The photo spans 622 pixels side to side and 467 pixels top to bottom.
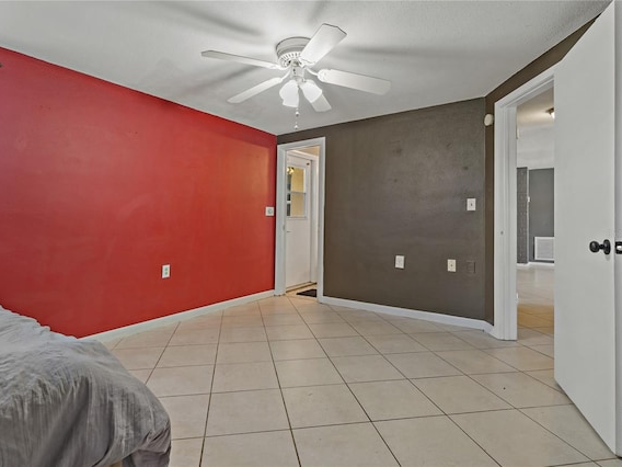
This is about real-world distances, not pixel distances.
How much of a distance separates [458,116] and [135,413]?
3.37 m

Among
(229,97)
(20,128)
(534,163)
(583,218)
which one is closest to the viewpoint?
(583,218)

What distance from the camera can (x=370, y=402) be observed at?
1757mm

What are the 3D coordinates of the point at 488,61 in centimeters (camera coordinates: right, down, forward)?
(125, -121, 238)

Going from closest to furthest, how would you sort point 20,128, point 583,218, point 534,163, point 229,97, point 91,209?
1. point 583,218
2. point 20,128
3. point 91,209
4. point 229,97
5. point 534,163

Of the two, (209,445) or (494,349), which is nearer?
(209,445)

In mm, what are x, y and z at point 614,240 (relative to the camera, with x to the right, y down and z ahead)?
(1251, 30, 1415)

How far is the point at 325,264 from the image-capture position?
3.96 metres

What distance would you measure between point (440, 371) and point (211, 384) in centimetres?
145

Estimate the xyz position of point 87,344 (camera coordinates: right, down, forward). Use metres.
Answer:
(-0.70, 0.35, 0.99)

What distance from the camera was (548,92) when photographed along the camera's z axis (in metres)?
3.03

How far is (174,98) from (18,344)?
102 inches

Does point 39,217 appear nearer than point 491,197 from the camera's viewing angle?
Yes

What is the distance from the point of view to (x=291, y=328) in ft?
9.84

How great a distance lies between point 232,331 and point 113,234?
50.8 inches

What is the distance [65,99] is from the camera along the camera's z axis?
2.30m

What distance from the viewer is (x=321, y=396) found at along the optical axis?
5.95ft

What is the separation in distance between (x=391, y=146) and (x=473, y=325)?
6.35 feet

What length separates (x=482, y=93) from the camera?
9.74 feet

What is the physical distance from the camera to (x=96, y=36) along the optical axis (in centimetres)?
195

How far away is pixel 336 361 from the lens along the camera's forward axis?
2292 mm

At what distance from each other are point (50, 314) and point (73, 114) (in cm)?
146

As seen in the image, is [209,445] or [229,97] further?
[229,97]
